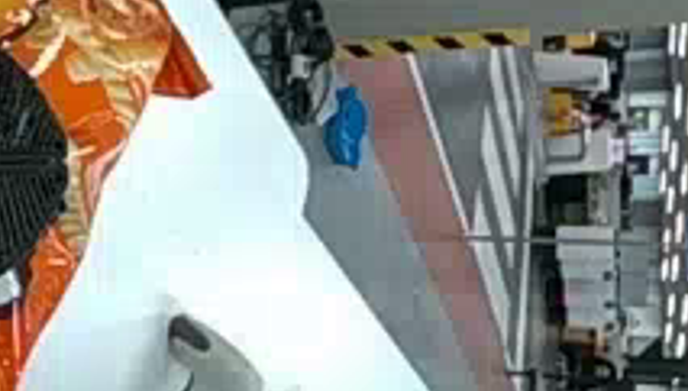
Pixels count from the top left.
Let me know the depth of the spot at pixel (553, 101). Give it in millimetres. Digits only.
10070
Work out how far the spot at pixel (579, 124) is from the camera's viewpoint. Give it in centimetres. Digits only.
1029.6
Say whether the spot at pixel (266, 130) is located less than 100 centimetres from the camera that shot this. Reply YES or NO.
YES
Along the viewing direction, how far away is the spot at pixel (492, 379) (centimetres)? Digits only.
663.7
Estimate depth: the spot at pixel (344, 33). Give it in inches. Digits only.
110.7
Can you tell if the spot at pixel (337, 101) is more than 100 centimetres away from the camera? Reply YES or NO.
YES
